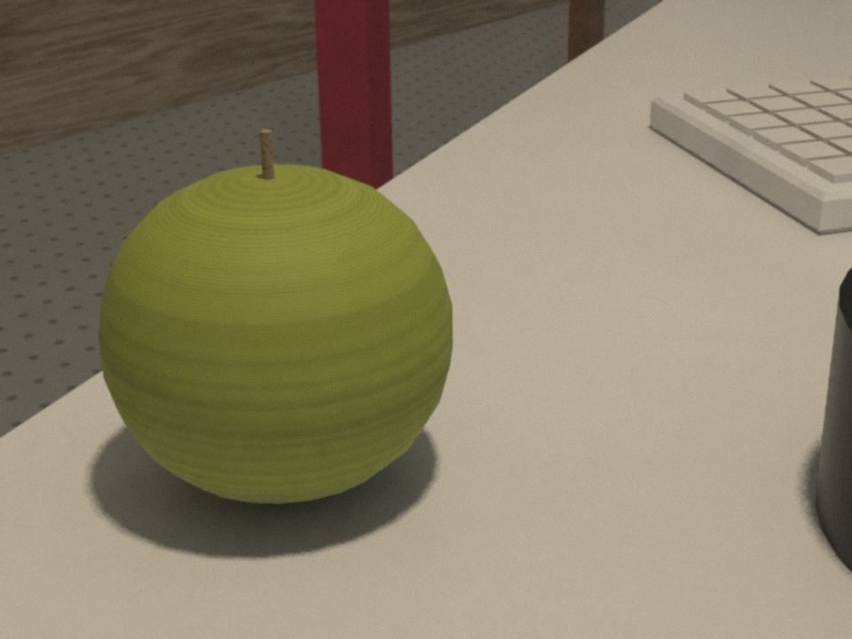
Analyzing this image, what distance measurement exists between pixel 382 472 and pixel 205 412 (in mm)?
60

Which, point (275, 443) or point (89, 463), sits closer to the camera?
point (275, 443)

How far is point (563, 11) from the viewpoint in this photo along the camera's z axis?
4363 millimetres

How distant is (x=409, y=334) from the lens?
0.281m

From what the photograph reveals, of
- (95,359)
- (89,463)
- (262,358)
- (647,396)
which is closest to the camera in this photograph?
(262,358)

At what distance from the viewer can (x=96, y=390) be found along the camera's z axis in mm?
360

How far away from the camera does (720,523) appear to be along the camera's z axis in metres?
0.298

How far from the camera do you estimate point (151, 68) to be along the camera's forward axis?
3.304m

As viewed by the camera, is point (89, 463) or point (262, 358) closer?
point (262, 358)

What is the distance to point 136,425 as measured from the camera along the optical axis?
0.943 feet

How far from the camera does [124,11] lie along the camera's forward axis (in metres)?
3.204

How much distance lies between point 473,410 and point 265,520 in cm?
6.8

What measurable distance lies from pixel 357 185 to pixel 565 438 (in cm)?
8.3

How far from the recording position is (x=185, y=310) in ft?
0.887

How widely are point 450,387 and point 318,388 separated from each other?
92 millimetres

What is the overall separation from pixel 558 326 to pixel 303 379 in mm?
137

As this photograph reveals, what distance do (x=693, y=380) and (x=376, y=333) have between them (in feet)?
0.384

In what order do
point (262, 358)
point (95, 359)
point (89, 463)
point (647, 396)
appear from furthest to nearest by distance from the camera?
1. point (95, 359)
2. point (647, 396)
3. point (89, 463)
4. point (262, 358)

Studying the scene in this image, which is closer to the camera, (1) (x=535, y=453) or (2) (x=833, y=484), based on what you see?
(2) (x=833, y=484)

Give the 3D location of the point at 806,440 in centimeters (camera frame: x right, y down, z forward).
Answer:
(9.1, 2.9, 33.0)

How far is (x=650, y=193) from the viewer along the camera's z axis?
0.494 m

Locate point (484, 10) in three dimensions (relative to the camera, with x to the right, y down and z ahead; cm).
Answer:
(17.5, -93.2, 417.9)

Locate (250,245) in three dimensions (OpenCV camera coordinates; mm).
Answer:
(-34, -15, 272)
